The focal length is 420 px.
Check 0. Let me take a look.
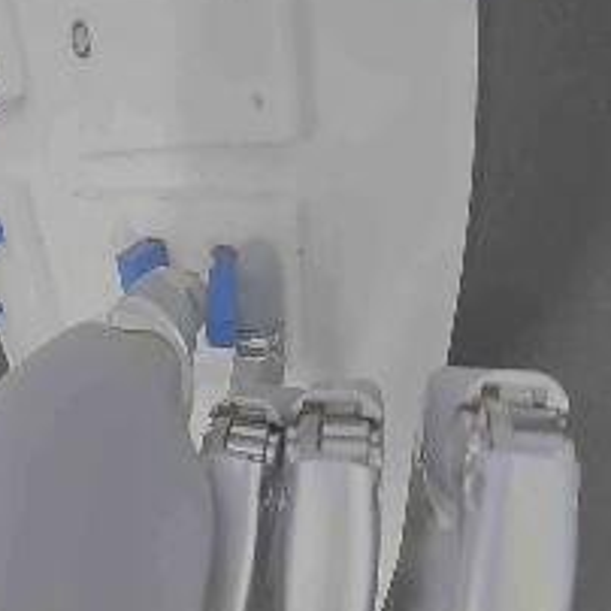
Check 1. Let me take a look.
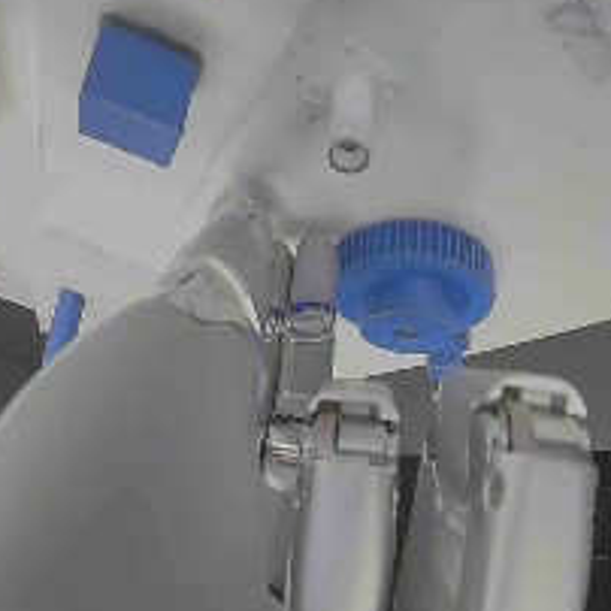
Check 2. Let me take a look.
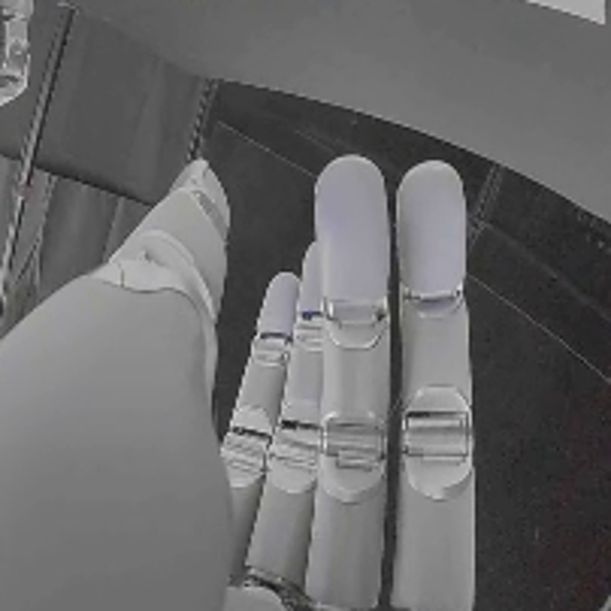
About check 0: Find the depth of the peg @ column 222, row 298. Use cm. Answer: Approximately 13.6cm
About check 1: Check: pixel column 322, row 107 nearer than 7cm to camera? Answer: No
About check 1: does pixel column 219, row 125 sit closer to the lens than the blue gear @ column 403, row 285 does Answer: Yes
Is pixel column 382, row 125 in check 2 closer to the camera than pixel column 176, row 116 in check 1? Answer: No
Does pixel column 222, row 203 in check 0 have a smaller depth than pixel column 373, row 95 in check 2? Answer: Yes
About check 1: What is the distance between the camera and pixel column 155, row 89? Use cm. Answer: Approximately 7.2cm
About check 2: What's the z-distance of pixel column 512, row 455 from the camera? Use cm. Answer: Approximately 73.2cm
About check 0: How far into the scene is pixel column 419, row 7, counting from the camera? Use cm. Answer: Approximately 10.0cm
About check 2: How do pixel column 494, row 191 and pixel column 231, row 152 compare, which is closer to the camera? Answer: Pixel column 494, row 191
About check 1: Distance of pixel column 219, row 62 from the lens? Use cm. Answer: Approximately 7.9cm
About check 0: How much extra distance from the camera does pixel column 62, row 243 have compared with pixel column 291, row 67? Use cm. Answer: Approximately 8.5cm
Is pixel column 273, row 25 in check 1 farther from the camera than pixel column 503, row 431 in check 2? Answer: No
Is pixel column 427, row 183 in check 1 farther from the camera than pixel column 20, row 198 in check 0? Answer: No
